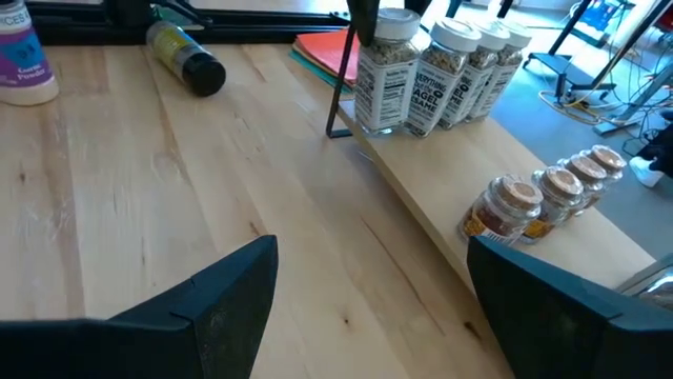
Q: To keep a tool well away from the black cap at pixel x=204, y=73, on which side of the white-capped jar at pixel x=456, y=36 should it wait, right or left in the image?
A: Right.
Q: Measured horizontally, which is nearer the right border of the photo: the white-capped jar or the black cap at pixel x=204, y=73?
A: The white-capped jar.
